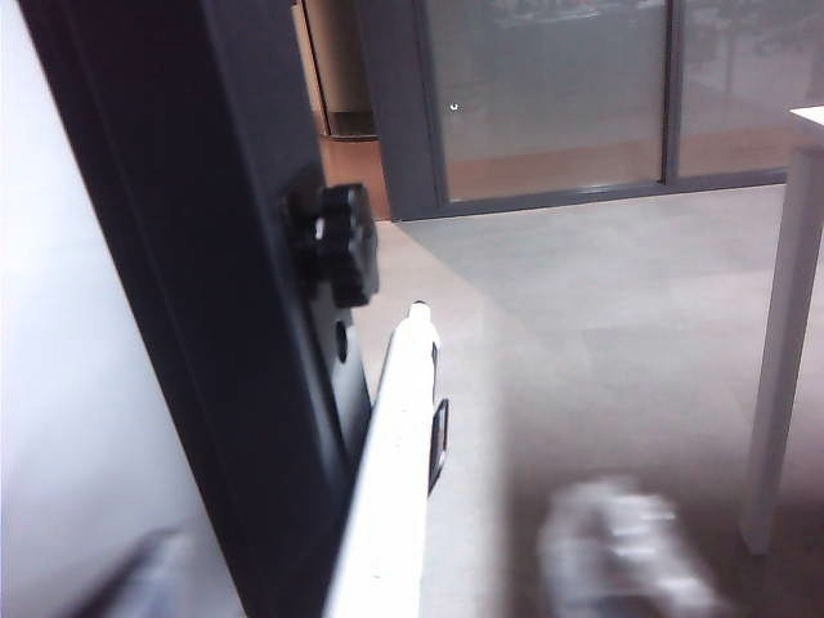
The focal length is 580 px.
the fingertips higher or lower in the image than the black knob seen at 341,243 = lower
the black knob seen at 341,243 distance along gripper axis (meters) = 0.03
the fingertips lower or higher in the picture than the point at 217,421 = lower
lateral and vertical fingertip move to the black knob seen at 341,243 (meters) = left 0.01, then up 0.04
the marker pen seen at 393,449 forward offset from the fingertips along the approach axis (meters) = 0.03
